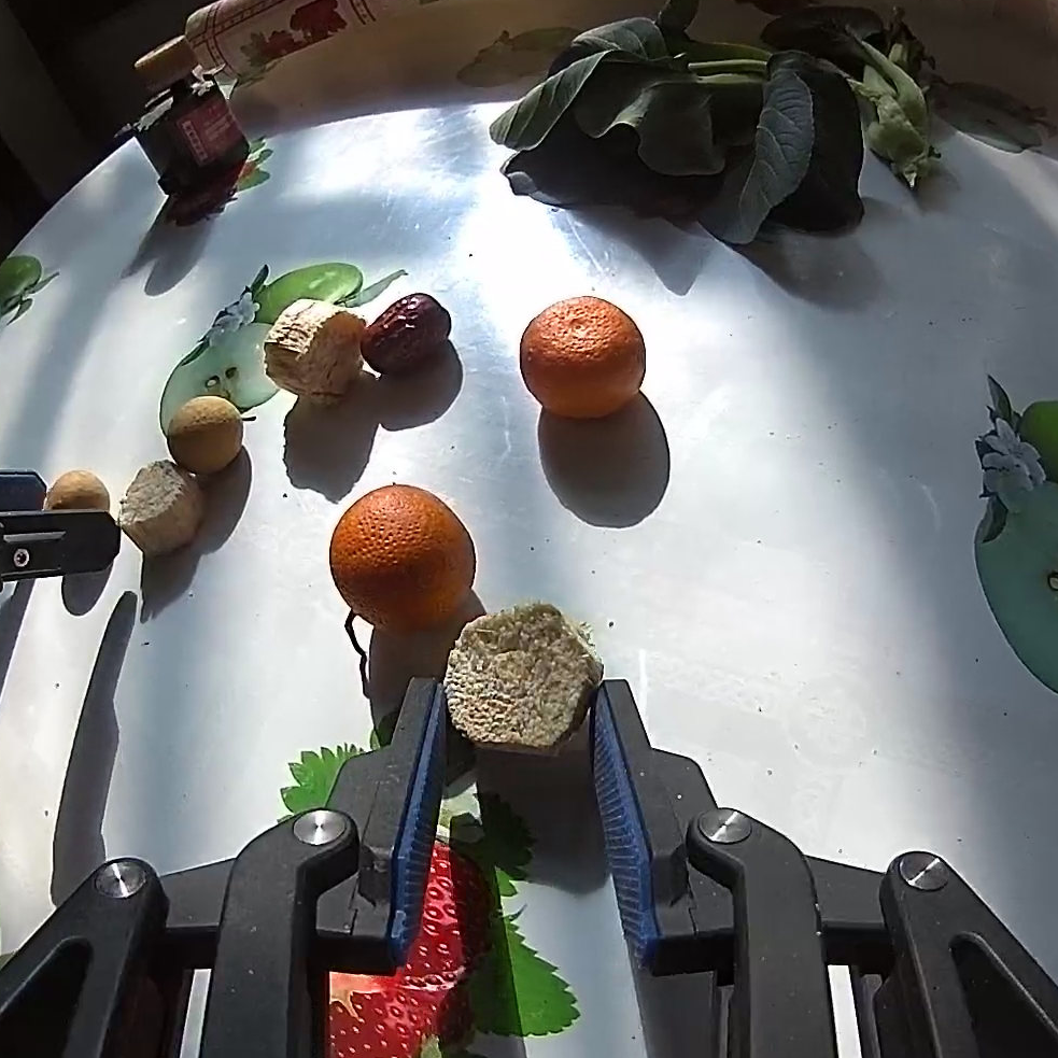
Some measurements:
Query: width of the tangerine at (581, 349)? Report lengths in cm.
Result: Something like 3.0cm.
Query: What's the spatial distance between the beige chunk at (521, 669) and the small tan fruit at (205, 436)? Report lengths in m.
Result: Close to 0.122m.
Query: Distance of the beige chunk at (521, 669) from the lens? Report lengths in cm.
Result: It's 11.9cm away.
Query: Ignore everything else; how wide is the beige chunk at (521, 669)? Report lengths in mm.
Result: The beige chunk at (521, 669): about 27mm.
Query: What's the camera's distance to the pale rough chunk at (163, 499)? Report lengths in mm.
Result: 176mm or so.
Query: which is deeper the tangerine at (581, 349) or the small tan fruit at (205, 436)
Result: I'd go with the small tan fruit.
